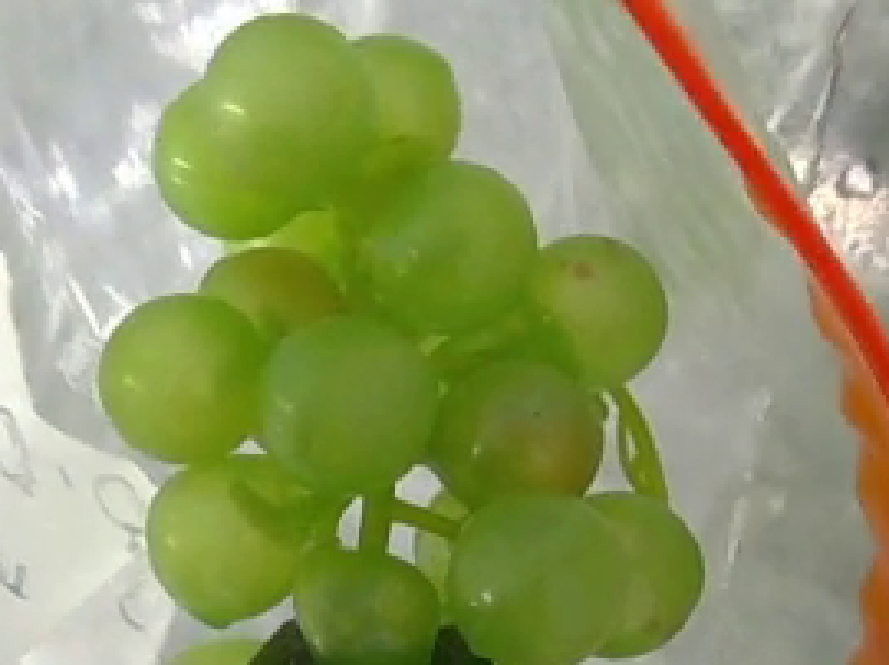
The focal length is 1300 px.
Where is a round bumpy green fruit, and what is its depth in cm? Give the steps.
Pixel: (182, 360)
Opposite edges: (166, 459), (192, 297)
Size in pixels = sqrt((192 - 166)**2 + (459 - 297)**2) = 164 px
True size ~ 1.8 cm
Distance = focal length * true size / size in pixels = 1300 * 1.8 / 164 = 14.3 cm
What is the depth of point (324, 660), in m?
0.129
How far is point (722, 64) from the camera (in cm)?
21.3
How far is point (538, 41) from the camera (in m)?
0.246
